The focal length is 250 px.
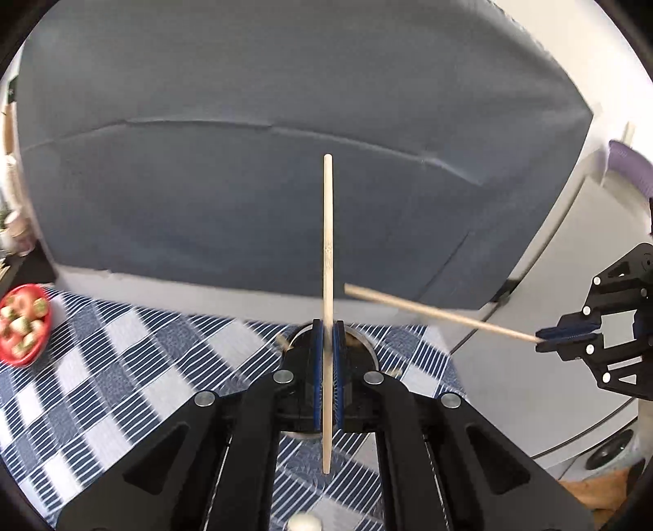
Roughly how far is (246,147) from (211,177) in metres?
0.06

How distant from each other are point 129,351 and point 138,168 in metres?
0.30

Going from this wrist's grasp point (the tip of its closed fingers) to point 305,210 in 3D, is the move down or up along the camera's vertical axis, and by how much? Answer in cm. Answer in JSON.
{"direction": "up", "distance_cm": 11.9}

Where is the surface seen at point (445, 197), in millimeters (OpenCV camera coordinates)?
(195, -113, 358)

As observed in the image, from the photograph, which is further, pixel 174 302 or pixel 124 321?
pixel 174 302

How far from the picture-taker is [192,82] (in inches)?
8.36

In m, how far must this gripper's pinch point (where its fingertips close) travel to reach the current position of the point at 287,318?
0.36

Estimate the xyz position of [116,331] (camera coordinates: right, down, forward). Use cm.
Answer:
(-37.5, 11.5, 33.2)

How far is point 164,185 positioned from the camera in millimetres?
290

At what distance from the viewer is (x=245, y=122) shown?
0.26 metres

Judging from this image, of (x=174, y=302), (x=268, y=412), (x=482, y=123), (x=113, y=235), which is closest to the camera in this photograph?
(x=268, y=412)

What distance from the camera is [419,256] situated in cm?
44.5

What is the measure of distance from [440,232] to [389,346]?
244 millimetres

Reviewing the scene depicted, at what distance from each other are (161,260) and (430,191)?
1.546 ft

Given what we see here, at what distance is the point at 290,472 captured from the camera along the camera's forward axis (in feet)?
0.89

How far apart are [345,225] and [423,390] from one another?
13.54 inches

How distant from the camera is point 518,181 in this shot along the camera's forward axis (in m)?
0.34

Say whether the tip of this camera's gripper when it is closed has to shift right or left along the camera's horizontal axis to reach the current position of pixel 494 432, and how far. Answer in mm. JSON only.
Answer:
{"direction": "right", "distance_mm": 51}

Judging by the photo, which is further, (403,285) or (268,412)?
(403,285)

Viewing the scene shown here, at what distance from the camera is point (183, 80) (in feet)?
0.68

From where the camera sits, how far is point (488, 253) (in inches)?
17.93

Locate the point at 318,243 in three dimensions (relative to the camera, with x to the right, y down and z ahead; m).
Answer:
(-0.009, -0.040, 0.402)

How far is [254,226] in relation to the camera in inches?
14.40

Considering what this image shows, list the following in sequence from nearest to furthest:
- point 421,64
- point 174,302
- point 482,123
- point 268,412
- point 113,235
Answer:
point 268,412 < point 421,64 < point 482,123 < point 113,235 < point 174,302

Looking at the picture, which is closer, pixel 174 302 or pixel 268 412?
pixel 268 412

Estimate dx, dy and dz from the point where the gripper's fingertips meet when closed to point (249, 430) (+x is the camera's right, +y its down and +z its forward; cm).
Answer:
(-2.0, 1.0, -7.4)

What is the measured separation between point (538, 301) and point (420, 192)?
479mm
